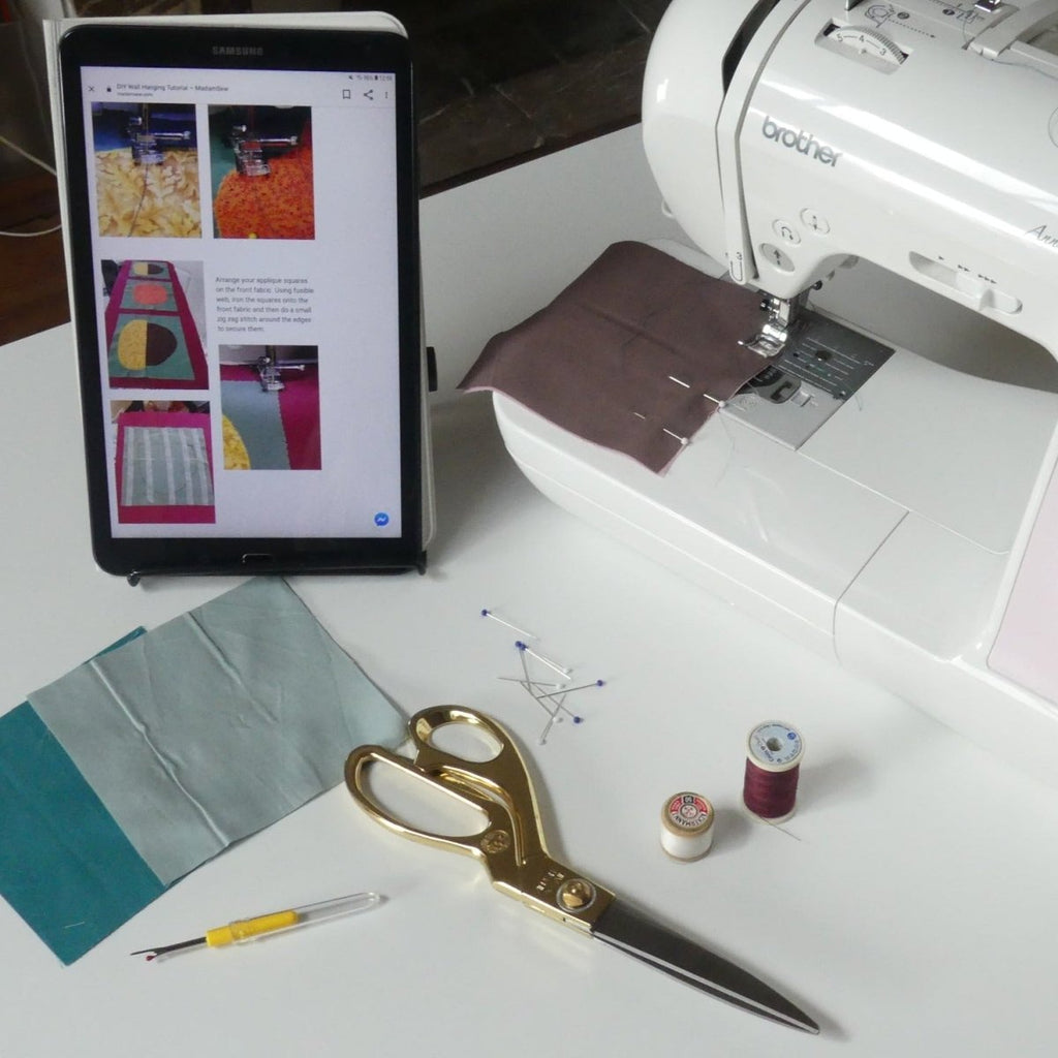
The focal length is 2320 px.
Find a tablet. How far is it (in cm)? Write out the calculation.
Location: (246, 296)
Endpoints: (220, 25), (271, 570)
Apparent size = √((271 − 220)² + (570 − 25)²) = 547 px
Physical size ≈ 25.0 cm
Distance = focal length × physical size ÷ apparent size = 2320 × 25.0 ÷ 547 = 106.0 cm
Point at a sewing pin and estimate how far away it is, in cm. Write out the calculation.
Location: (571, 689)
Endpoints: (537, 697), (605, 681)
Apparent size = √((605 − 537)² + (697 − 681)²) = 70 px
Physical size ≈ 3.2 cm
Distance = focal length × physical size ÷ apparent size = 2320 × 3.2 ÷ 70 = 106.1 cm
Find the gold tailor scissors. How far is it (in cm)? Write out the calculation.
Location: (535, 865)
Endpoints: (361, 747), (818, 1029)
Apparent size = √((818 − 361)² + (1029 − 747)²) = 537 px
Physical size ≈ 22.6 cm
Distance = focal length × physical size ÷ apparent size = 2320 × 22.6 ÷ 537 = 97.6 cm
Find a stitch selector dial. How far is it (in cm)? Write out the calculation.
Location: (865, 45)
Endpoints: (826, 32), (904, 59)
Apparent size = √((904 − 826)² + (59 − 32)²) = 83 px
Physical size ≈ 3.5 cm
Distance = focal length × physical size ÷ apparent size = 2320 × 3.5 ÷ 83 = 97.8 cm
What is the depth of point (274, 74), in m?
1.02
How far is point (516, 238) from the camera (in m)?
1.28
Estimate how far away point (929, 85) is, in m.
0.96
